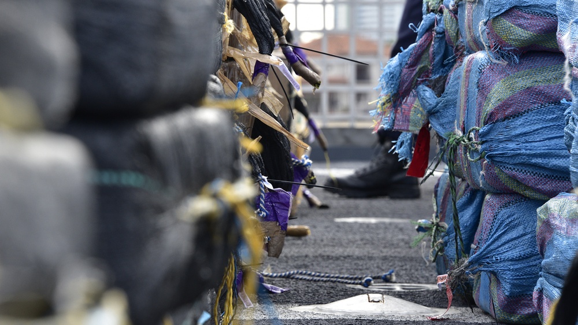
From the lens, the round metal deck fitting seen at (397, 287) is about 2.33m away.
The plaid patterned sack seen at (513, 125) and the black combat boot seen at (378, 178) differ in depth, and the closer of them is the plaid patterned sack.
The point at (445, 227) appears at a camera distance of 2.27m.
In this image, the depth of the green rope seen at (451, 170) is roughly 2.08m.
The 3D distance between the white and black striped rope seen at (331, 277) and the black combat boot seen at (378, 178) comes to 1.59m.
